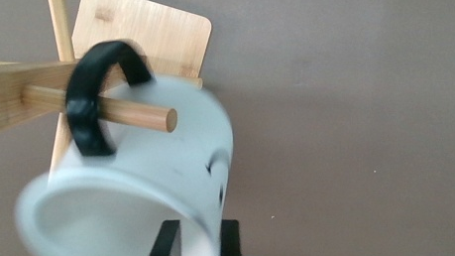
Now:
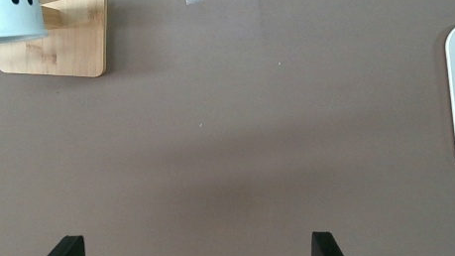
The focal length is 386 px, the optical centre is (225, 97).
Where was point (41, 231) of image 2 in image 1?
out of view
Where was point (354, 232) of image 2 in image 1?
out of view
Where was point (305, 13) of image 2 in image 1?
[418, 126]
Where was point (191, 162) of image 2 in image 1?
[253, 255]
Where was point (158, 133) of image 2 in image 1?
[224, 216]
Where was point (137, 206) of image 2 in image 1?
out of view
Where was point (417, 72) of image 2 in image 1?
out of view
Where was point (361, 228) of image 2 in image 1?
out of view
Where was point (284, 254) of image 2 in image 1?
out of view
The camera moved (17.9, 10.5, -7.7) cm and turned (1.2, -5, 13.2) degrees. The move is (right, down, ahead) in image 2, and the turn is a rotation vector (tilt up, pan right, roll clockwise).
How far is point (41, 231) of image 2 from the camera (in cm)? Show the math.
In image 1: out of view, so can't triangulate
Depth by eye ≈ 60.1 cm
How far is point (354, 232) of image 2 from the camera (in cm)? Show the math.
In image 1: out of view, so can't triangulate
Depth by eye ≈ 57.8 cm
